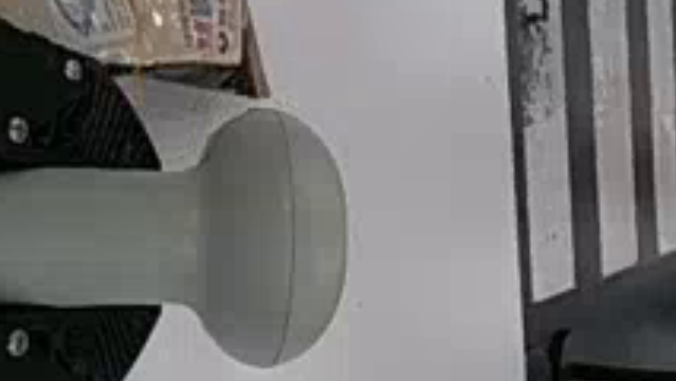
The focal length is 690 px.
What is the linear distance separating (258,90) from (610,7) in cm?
324.5

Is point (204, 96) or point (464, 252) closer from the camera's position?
point (204, 96)

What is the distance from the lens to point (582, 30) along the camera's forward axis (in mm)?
2865

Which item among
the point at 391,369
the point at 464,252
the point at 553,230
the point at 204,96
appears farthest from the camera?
the point at 553,230

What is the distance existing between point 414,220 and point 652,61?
3736mm

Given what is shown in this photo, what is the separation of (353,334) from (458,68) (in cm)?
21.5

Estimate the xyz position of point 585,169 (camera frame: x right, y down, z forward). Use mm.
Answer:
(1028, -84, 2818)

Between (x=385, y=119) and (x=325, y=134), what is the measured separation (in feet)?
0.19

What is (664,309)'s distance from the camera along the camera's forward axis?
3.72 meters

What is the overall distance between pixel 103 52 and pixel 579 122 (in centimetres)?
278.6

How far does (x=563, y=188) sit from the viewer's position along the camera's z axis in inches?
103.22

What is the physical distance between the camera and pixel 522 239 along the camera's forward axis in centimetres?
231.1

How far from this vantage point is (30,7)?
21.5 cm

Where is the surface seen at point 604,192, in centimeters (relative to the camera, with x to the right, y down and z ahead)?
(118.1, 0.8, 299.8)

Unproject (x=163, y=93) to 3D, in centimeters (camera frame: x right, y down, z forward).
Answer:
(-7.2, -4.0, 29.3)

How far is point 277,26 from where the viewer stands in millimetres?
354

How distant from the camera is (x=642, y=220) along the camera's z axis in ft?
11.32

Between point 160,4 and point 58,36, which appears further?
point 160,4

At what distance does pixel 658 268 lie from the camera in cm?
363.2

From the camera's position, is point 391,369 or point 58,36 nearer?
point 58,36

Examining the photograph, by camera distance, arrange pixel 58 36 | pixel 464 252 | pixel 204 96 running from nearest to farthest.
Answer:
1. pixel 58 36
2. pixel 204 96
3. pixel 464 252

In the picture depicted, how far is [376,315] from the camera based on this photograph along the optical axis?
0.40 m

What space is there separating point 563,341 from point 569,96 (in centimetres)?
96.3
